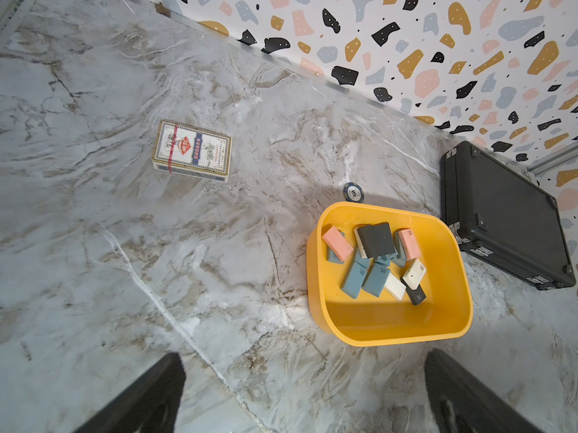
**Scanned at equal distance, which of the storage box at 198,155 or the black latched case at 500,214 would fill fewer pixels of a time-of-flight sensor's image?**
the storage box

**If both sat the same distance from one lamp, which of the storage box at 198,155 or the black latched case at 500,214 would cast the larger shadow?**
the black latched case

